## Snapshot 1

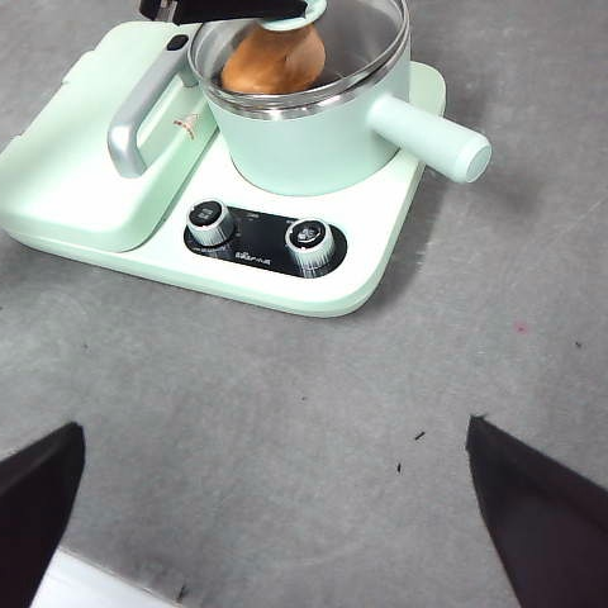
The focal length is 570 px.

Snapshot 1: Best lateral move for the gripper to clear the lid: right.
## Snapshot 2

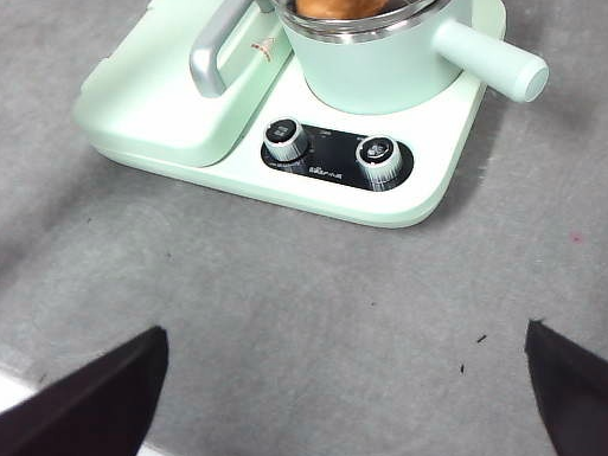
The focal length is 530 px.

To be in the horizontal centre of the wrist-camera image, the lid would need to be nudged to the right.
